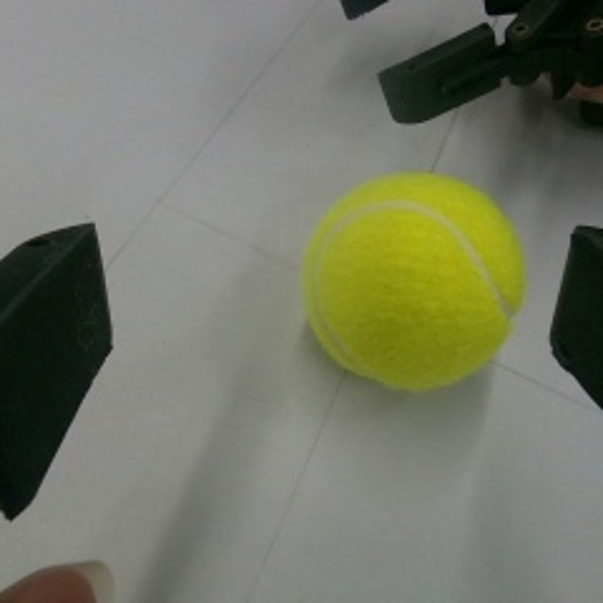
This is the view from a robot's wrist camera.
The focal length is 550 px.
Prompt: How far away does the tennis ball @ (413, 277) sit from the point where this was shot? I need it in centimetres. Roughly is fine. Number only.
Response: 14

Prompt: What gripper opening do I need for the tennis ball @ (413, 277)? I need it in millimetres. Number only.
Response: 61

